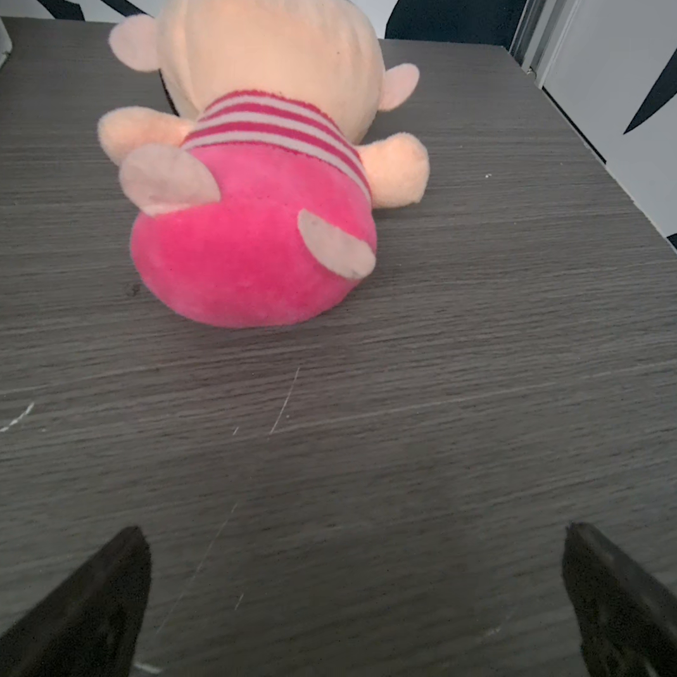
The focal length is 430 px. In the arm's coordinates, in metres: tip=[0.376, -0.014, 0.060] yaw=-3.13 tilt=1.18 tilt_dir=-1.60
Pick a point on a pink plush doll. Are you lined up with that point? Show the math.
Pink plush doll: pixel (251, 181)
Spot straight below the gripper: (340, 589)
Error right in the picture: about -0.036 m
Error up in the picture: about 0.096 m
Picture right, in the arm's axes = (cos(yaw), sin(yaw)) = (cos(-3.13), sin(-3.13)) = (-1.000, -0.012)
Picture up, in the arm's axes = (-sin(yaw), cos(yaw)) = (0.012, -1.000)
Move = error right * picture right + error up * picture up = -0.036 * (-1.000, -0.012) + 0.096 * (0.012, -1.000) = (0.037, -0.096) m
Target = tip + move = (0.376, -0.014) + (0.037, -0.096) = (0.413, -0.110) m
Length of the move = sqrt(0.037^2 + (-0.096)^2) = 0.103 m
Lined up (within 0.02 m)? 0.103 >= 0.02, so no
